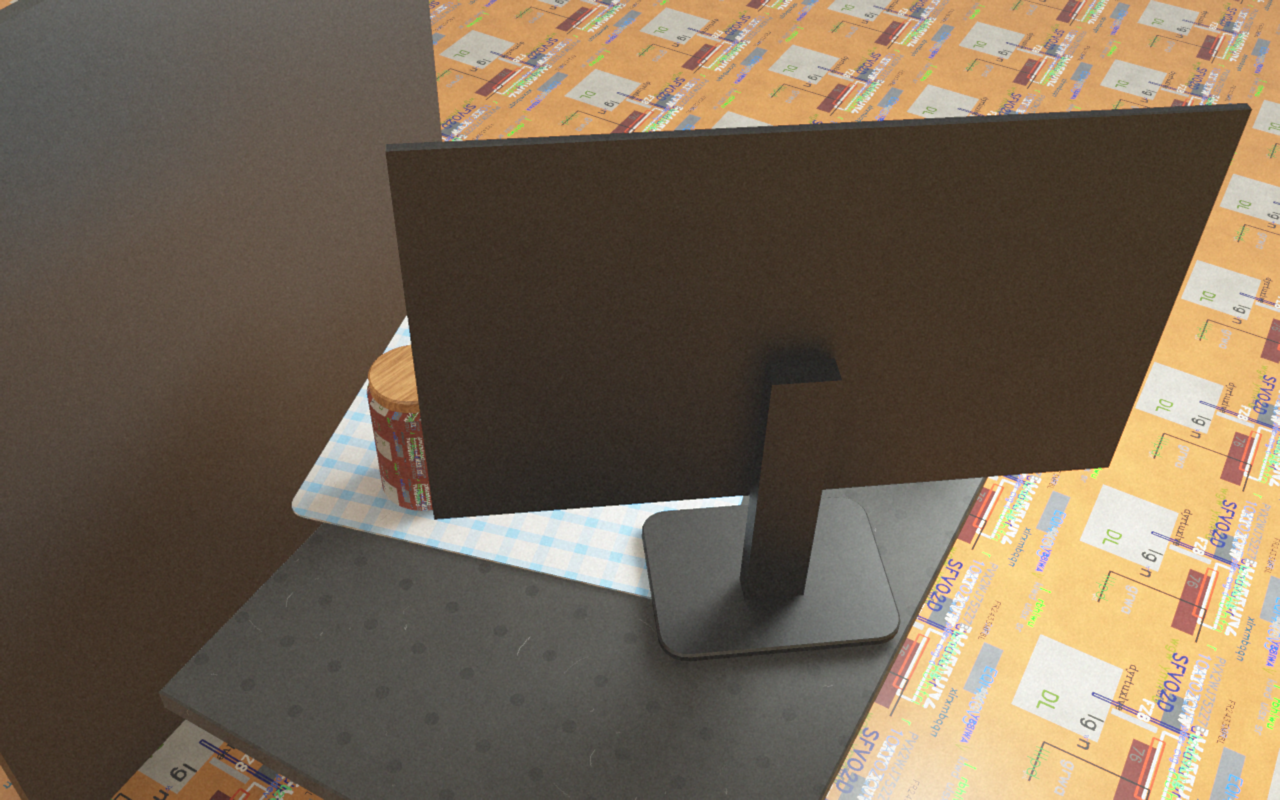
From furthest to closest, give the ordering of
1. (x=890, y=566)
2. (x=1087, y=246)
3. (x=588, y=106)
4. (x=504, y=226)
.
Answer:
(x=588, y=106) → (x=890, y=566) → (x=1087, y=246) → (x=504, y=226)

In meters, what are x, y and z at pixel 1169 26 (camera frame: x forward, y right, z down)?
(3.279, 1.316, -0.928)

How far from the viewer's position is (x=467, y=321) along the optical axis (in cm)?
96.1

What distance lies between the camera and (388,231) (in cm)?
182.3

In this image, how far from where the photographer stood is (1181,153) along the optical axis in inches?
36.74

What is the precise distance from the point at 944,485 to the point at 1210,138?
1.594 ft

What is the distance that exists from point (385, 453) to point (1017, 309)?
0.58m

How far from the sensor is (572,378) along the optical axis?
3.326 ft

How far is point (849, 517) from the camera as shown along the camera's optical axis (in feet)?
4.17

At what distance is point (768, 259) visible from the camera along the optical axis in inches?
37.60

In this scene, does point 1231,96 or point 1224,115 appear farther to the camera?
point 1231,96

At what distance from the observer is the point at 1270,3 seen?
337.8cm

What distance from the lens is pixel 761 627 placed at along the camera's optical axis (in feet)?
3.86

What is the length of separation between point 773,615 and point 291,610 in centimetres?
43.5

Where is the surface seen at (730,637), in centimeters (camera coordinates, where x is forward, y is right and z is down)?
(116.7, 8.0, 21.0)

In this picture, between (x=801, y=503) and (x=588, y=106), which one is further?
(x=588, y=106)

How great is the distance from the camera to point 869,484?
1145 millimetres

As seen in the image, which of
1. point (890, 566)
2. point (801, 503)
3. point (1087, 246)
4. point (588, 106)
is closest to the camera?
point (1087, 246)

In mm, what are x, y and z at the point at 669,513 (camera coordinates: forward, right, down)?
(1269, 28, 109)

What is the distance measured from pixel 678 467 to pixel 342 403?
903 mm

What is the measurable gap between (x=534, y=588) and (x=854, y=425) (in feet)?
1.11

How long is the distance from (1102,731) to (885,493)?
757 mm

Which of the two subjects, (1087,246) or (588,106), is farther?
(588,106)
